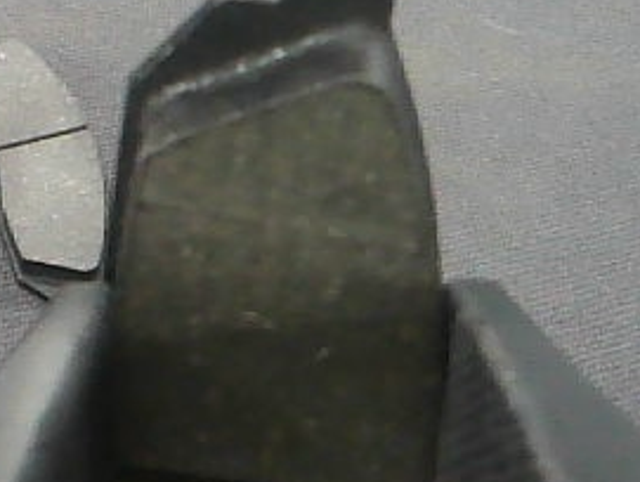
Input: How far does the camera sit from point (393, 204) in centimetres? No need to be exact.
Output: 12 centimeters
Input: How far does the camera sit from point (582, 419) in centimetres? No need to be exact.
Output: 10 centimeters
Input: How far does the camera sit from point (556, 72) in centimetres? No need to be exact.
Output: 46 centimeters
